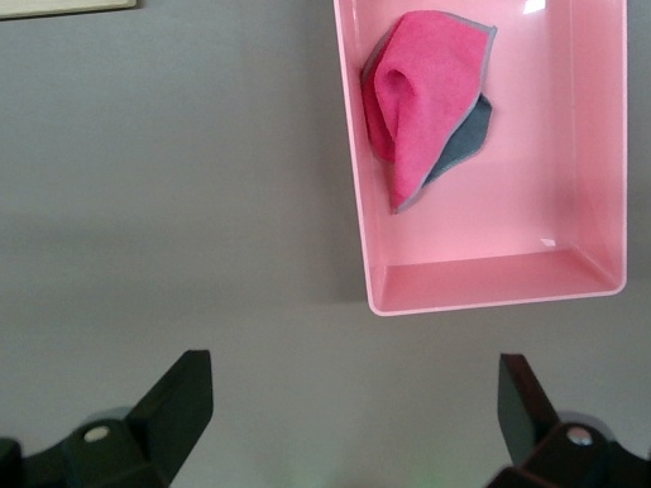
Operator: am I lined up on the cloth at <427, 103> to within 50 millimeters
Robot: nope
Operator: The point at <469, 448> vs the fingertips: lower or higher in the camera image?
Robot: The point at <469, 448> is lower in the camera image.
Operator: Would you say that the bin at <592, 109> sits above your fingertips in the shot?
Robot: Yep.
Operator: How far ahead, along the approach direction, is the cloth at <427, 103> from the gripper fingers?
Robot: I'd say 311 millimeters.
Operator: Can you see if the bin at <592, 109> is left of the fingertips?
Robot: nope
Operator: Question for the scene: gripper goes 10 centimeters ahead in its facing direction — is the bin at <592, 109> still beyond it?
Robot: yep
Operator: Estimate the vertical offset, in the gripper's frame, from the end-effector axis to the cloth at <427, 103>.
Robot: Go 103 millimeters up.
